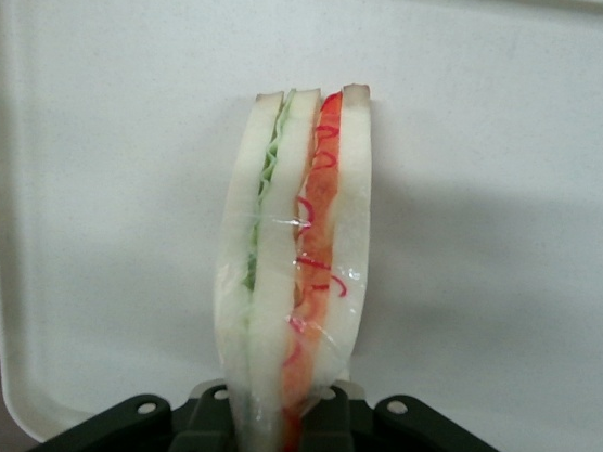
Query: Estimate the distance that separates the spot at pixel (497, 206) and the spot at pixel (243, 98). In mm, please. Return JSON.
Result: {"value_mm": 128}
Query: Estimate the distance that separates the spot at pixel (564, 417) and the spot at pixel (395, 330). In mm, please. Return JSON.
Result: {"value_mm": 106}
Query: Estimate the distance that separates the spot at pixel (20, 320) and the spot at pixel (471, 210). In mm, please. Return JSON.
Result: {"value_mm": 245}
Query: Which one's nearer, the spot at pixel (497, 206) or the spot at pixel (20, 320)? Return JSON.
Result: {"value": "spot at pixel (497, 206)"}
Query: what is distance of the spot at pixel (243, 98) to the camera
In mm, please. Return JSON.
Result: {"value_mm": 193}
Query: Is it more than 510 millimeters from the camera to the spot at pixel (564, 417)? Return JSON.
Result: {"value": false}
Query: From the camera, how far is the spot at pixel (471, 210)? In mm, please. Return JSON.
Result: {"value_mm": 195}
